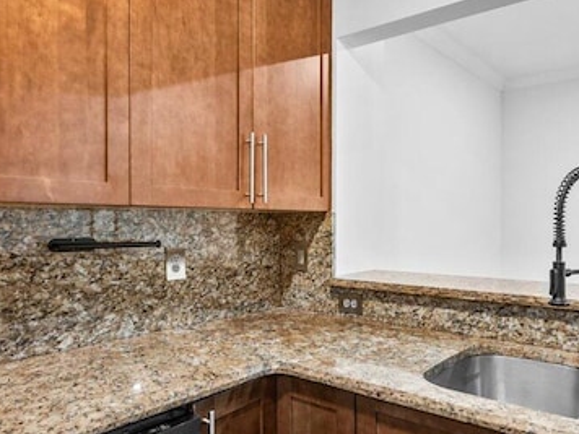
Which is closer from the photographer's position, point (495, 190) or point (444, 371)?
point (444, 371)

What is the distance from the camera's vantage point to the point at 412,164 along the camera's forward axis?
306cm

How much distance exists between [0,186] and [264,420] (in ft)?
2.86

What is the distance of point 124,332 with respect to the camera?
1.75 metres

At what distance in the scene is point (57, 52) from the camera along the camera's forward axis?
4.19 feet

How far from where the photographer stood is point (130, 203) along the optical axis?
140 cm

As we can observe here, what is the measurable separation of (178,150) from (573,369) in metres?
1.30

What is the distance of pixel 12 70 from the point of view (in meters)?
1.21

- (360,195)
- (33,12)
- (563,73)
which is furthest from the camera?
(563,73)

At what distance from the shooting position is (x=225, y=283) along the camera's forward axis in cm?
207

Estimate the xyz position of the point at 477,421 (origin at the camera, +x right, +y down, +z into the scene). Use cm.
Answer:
(40, 44, 101)

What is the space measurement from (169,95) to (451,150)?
2541 millimetres

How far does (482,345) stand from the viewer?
155 cm

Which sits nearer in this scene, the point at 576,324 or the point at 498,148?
the point at 576,324

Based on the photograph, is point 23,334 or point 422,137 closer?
point 23,334

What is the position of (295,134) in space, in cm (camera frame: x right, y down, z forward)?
(3, -30, 188)

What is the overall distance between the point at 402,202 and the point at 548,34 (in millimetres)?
1577

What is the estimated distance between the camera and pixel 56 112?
1.27 m

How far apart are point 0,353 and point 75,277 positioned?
28 cm

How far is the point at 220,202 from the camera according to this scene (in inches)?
63.5

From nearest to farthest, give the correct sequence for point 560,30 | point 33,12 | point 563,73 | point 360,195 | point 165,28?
1. point 33,12
2. point 165,28
3. point 360,195
4. point 560,30
5. point 563,73

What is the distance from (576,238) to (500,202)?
71 cm

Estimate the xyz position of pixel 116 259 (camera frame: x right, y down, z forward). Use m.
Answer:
(-0.56, 0.14, 1.74)
